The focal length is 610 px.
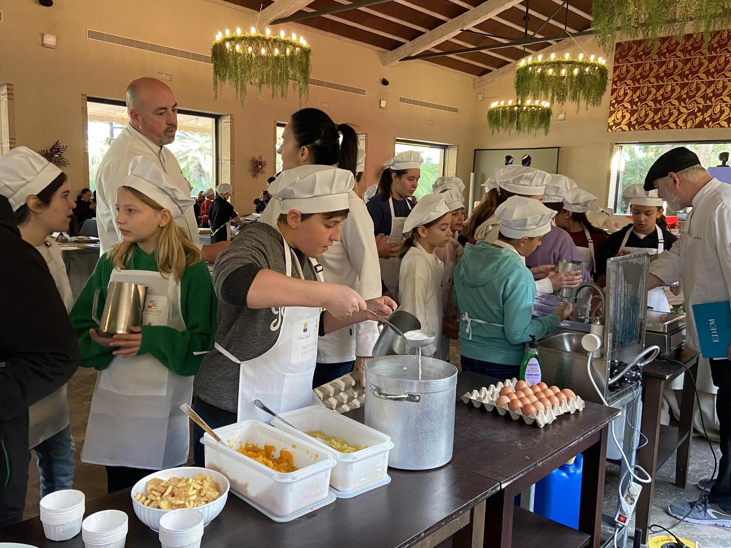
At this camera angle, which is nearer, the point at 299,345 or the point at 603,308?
the point at 299,345

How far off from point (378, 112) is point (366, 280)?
33.9 ft

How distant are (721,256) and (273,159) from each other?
852 centimetres

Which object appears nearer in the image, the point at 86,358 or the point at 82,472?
the point at 86,358

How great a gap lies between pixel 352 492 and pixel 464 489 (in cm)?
26

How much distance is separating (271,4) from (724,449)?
352 inches

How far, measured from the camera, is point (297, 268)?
165 cm

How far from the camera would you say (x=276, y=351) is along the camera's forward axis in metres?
1.58

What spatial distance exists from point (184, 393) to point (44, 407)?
1.45 ft

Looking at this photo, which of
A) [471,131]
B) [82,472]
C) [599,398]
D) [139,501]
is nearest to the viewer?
[139,501]

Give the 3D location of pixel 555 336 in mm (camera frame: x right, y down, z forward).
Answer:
(708, 232, 2293)

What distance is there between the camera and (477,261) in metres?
2.56

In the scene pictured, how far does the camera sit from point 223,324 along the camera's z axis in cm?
162

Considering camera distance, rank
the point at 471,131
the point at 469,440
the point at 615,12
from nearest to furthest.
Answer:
the point at 469,440 < the point at 615,12 < the point at 471,131

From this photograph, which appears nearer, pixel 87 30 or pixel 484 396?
pixel 484 396

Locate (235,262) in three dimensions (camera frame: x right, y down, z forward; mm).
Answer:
(-314, -27, 1463)

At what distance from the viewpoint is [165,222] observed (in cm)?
187

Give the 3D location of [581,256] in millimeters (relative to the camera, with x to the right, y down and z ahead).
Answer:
(1325, -107, 3802)

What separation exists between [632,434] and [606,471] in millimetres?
714

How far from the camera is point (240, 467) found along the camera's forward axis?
1216mm

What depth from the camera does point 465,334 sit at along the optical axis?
2665mm

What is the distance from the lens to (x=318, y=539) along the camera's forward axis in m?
1.11

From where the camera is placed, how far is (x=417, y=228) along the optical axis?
2.84 meters
